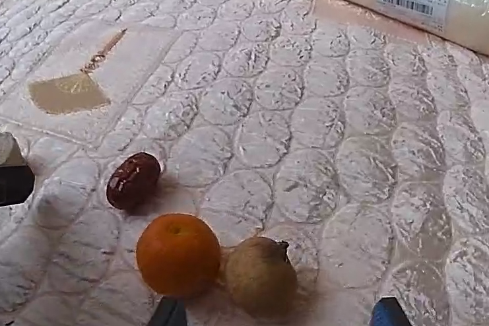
Q: After trading the spots of the small round tan fruit at column 259, row 272 and the brown round fruit at column 134, row 180, which way would the brown round fruit at column 134, row 180 have moved in the picture, right or left?
A: Right.
Q: Which way would a fan aimed from the brown round fruit at column 134, row 180 at the small round tan fruit at column 259, row 272 push the air, right or left as seen by the camera?
A: Right.
